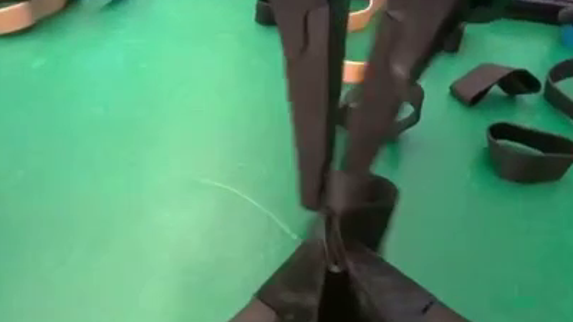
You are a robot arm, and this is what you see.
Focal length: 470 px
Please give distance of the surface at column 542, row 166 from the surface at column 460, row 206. A string stretched from the surface at column 542, row 166 to the surface at column 460, row 206 would measure 5.4 centimeters.
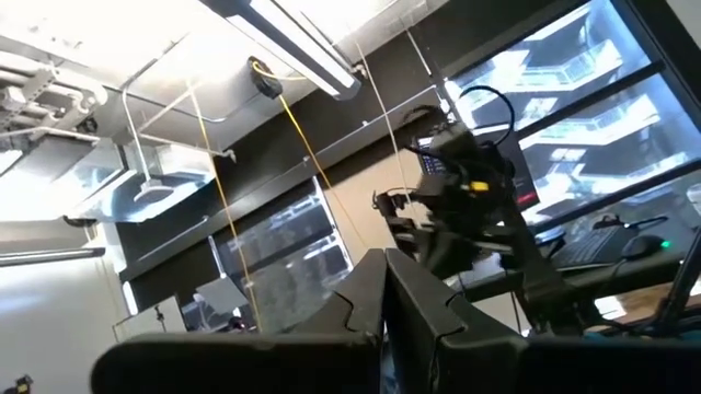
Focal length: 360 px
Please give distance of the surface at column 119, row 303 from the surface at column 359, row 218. A string stretched from the surface at column 119, row 303 to the surface at column 359, row 218 would measure 293.2 centimeters.
